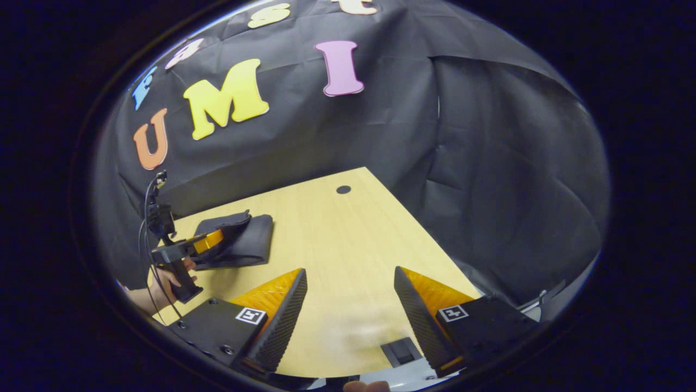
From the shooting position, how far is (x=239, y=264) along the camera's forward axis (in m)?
0.39

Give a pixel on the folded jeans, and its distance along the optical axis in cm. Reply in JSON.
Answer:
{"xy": [253, 239], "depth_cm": 42.1}

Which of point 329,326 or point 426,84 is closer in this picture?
point 329,326

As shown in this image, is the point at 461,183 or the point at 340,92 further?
the point at 461,183

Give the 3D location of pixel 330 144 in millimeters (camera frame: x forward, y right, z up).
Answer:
(692, -77, 264)

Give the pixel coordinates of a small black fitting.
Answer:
[403, 350]

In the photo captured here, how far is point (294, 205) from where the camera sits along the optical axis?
0.62m

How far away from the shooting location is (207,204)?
688 millimetres

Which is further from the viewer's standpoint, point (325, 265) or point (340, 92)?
point (340, 92)

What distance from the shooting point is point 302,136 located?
63.5 centimetres

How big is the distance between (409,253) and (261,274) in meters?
0.38

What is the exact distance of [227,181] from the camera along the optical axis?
2.144 feet

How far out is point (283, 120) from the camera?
0.57 m

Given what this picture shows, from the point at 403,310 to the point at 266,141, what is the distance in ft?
2.45

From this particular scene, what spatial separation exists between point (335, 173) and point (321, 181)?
8.2cm

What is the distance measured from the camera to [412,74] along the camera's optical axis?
53.1 cm

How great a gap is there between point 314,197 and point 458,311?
0.62 m

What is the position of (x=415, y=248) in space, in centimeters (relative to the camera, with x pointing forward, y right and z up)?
(38.9, 16.0, -13.3)

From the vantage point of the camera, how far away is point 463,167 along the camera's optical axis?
681 mm
